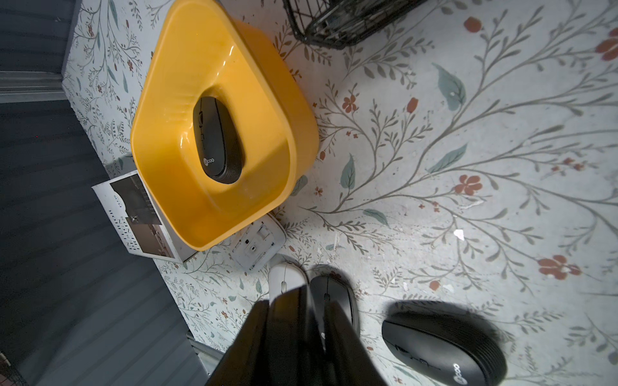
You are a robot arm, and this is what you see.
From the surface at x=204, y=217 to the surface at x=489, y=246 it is 326 mm.
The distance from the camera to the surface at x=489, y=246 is 167 mm.
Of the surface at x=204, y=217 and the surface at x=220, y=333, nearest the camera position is the surface at x=204, y=217.
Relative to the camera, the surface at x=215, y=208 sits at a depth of 331 mm.
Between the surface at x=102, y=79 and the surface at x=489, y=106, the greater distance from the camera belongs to the surface at x=102, y=79.
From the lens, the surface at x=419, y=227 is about 191 mm away.
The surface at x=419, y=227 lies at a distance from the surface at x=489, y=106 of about 97 mm.
